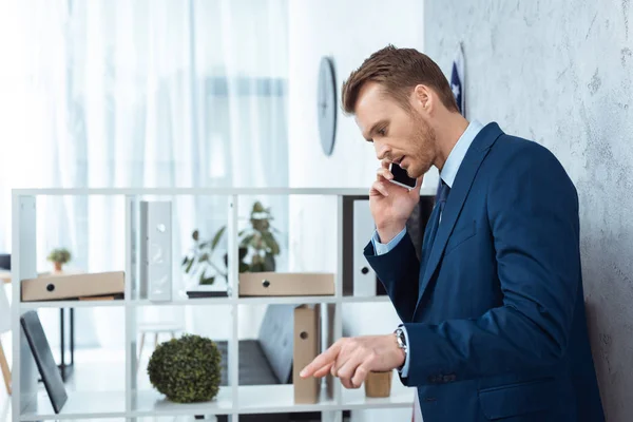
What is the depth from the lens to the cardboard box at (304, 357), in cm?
286.3
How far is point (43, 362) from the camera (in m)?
2.846
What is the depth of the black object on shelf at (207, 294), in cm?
289.6
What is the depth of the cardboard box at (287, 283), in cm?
285.5
